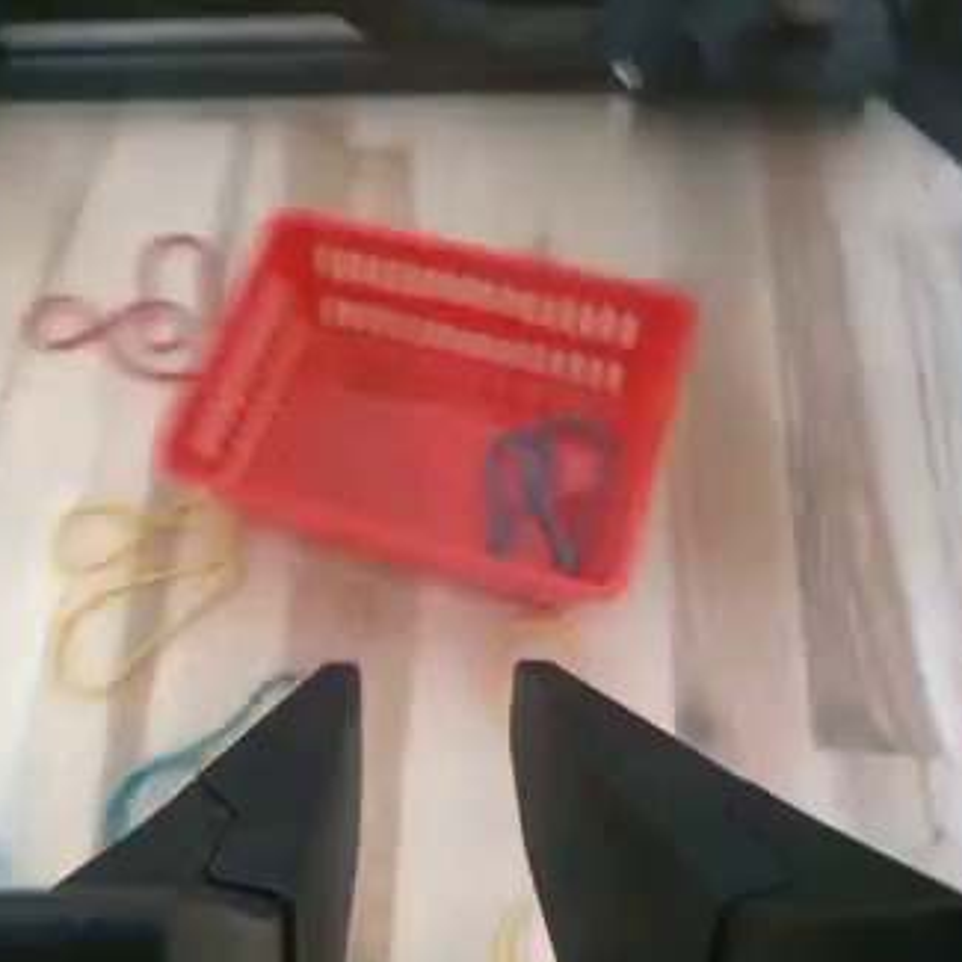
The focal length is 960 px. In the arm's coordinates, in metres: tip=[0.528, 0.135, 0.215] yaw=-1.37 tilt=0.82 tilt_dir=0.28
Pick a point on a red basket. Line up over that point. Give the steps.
Red basket: at (407, 344)
Spot straight below the gripper: (441, 895)
Error right in the image ≈ -0.005 m
Error up in the image ≈ 0.204 m
Image right, in the arm's axes = (cos(yaw), sin(yaw)) = (cos(-1.37), sin(-1.37)) = (0.199, -0.980)
Image up, in the arm's axes = (-sin(yaw), cos(yaw)) = (0.980, 0.199)
Move = error right × image right + error up × image up = -0.005 × (0.199, -0.980) + 0.204 × (0.980, 0.199) = (0.199, 0.045) m
Target = tip + move = (0.528, 0.135) + (0.199, 0.045) = (0.727, 0.180) m
Distance to move = √(0.199² + 0.045²) = 0.204 m
Lined up before moving (within 0.02 m)? 0.204 ≥ 0.02, so no
